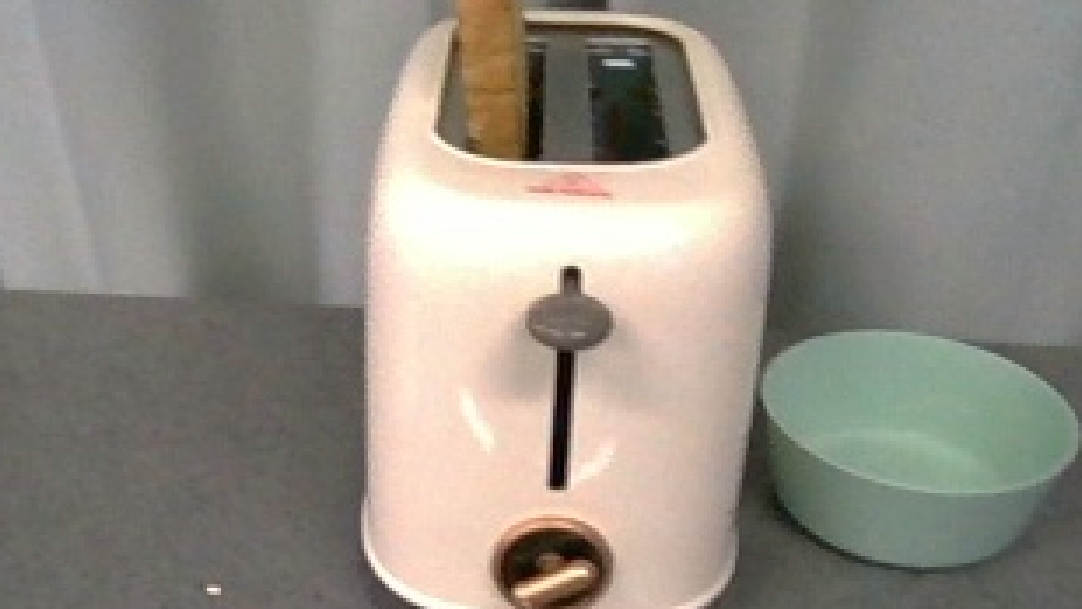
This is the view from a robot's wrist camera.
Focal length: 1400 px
To move the smooth pale green bowl at x=915, y=446 closer to the middle of the picture, which way would it have to go, right or left?
Answer: left
Moving sideways at a steady speed, the smooth pale green bowl at x=915, y=446 would exit the picture quickest by heading which way, right or left?
Answer: right
